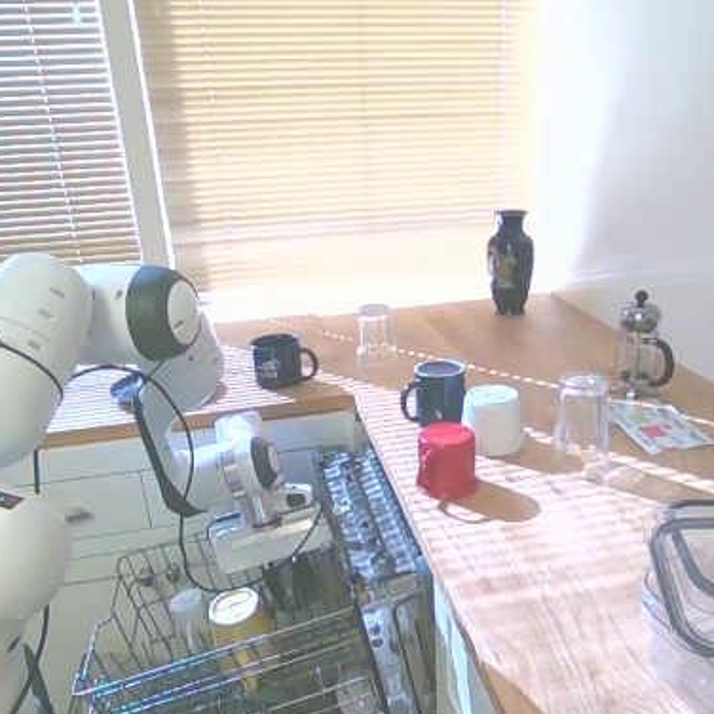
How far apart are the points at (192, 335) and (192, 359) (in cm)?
13.5
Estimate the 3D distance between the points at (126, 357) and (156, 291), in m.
0.086
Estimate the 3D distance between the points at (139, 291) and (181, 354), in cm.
7.8
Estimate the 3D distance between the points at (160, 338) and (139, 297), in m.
0.046
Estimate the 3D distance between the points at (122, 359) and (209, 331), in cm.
16.0
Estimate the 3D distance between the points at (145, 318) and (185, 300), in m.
0.046
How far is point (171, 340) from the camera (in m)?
0.771
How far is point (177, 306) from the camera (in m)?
0.767
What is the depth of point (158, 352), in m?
0.776
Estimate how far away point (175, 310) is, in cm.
76.6
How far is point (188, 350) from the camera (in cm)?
79.9
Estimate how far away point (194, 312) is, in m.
0.787
